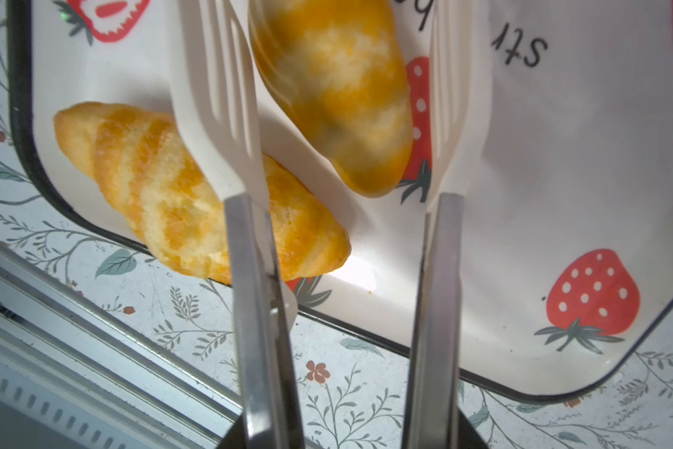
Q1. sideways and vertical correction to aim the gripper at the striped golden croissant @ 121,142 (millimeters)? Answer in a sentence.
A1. Jog 94 mm to the left and 69 mm up.

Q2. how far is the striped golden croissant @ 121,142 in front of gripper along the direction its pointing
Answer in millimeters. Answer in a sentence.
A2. I'd say 58 mm.

